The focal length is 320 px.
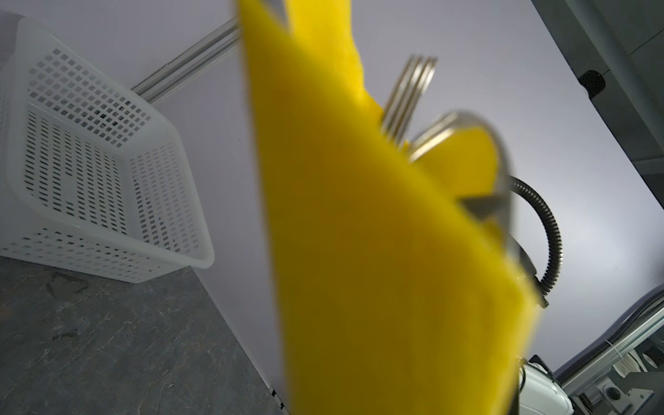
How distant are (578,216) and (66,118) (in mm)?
1018

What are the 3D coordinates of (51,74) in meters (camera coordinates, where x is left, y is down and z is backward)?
(0.421, -0.193, -0.555)

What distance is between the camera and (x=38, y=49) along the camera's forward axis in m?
0.526

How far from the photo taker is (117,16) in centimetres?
58.1

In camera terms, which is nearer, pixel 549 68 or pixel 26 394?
pixel 26 394

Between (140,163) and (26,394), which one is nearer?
(26,394)

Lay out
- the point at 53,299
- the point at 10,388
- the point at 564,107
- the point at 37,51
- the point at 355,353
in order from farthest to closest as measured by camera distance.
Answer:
the point at 564,107 > the point at 37,51 > the point at 53,299 > the point at 10,388 > the point at 355,353

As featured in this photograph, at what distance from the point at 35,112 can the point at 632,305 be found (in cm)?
119.9

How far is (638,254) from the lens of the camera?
0.633 m

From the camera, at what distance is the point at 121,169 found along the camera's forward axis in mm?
671

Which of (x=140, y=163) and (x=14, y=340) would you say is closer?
(x=14, y=340)

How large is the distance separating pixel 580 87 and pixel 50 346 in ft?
3.271

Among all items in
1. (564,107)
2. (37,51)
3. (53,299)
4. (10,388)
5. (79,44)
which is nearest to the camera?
(10,388)

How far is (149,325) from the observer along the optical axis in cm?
52.2

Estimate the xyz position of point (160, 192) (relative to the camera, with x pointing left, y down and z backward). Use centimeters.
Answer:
(30.2, -2.9, -63.6)

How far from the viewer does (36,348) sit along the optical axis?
1.286 ft

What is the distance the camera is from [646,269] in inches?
24.81

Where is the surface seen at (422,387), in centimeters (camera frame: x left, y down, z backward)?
(-1.8, 3.2, -6.0)

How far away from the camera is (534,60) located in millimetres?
658

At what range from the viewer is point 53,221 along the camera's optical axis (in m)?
0.360

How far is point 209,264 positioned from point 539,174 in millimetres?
691

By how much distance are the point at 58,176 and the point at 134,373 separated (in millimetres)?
296

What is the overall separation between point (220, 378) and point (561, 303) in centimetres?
70.7
